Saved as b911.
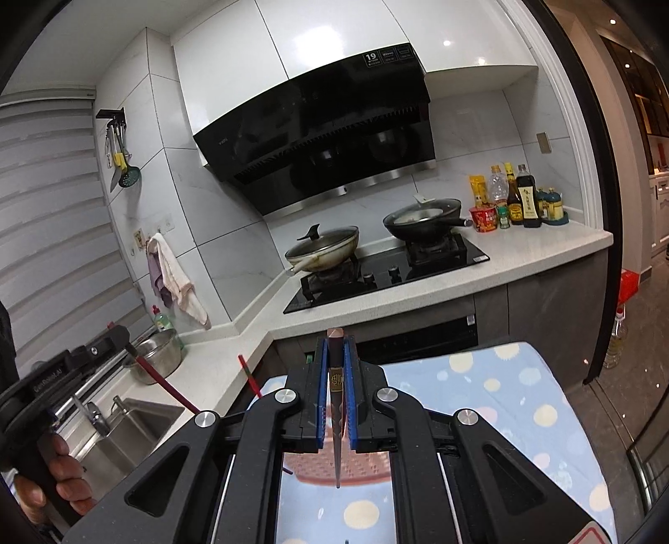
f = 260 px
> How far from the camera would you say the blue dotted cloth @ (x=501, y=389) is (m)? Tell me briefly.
Roughly 0.382 meters.
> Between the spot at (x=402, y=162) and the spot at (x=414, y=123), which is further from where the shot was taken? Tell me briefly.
Looks like the spot at (x=402, y=162).
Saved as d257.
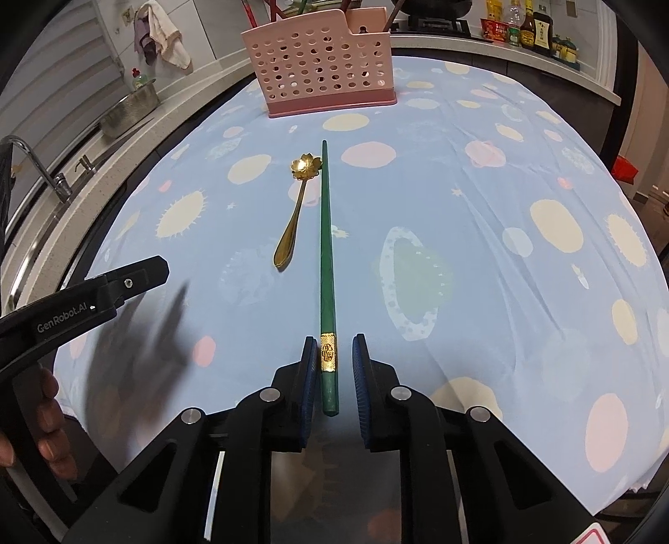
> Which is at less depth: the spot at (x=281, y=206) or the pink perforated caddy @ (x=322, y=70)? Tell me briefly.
The spot at (x=281, y=206).
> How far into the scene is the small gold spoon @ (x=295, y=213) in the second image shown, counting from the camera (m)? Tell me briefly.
I'd say 0.187 meters.
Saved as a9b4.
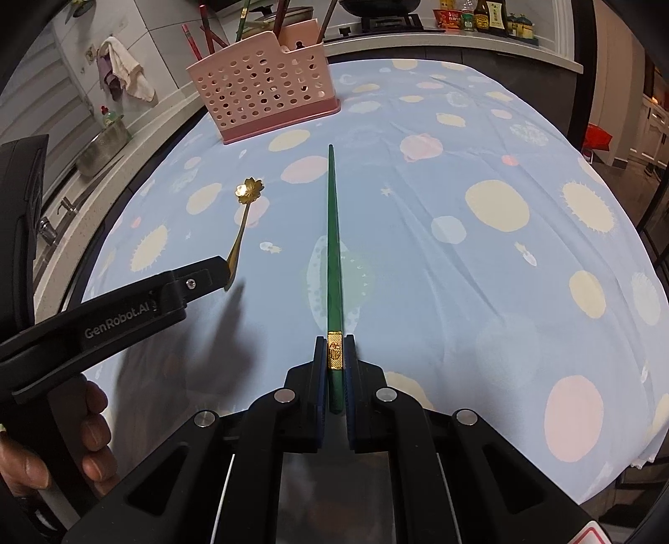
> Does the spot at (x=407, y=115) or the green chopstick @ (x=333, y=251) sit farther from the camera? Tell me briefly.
The spot at (x=407, y=115) is further away.
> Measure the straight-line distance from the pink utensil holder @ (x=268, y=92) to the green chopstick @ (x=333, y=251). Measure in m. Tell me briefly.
Around 0.268 meters.
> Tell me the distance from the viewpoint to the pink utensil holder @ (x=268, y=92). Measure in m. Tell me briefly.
That's 0.267 meters.
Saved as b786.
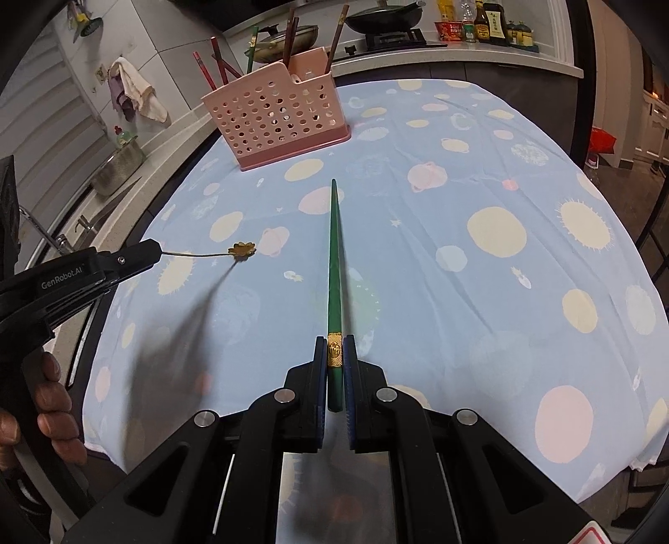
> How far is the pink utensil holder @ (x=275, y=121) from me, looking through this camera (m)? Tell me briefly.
The depth is 0.312 meters.
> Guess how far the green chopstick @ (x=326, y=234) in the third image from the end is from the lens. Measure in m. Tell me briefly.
0.168 meters from the camera.
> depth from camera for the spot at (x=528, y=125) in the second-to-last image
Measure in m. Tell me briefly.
0.212 meters or so.
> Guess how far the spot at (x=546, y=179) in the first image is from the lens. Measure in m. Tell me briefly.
Approximately 0.861 meters.
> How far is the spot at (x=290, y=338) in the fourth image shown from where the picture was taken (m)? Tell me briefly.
It's roughly 0.178 meters from the lens.
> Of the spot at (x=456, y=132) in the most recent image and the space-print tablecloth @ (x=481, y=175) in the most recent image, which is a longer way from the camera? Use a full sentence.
I'd go with the spot at (x=456, y=132) in the most recent image.
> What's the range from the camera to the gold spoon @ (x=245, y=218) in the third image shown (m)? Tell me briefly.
I'd estimate 0.211 meters.
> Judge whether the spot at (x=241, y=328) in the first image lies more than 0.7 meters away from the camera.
Yes
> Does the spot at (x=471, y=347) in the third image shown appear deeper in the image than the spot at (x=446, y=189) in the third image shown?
No
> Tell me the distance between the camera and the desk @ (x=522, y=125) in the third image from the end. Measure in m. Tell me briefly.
Its depth is about 0.221 meters.
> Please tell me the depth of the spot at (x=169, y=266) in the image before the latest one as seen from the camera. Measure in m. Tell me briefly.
I'd say 0.208 meters.
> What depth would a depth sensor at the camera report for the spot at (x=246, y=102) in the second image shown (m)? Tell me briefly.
0.407 meters.
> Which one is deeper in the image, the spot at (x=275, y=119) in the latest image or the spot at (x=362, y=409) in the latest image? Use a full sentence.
The spot at (x=275, y=119) in the latest image is further away.
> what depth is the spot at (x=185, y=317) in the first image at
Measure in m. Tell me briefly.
I'd estimate 0.930 meters.
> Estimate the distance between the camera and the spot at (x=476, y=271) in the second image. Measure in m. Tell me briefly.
Roughly 0.135 meters.
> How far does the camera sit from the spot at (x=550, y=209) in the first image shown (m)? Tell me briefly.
0.777 meters.
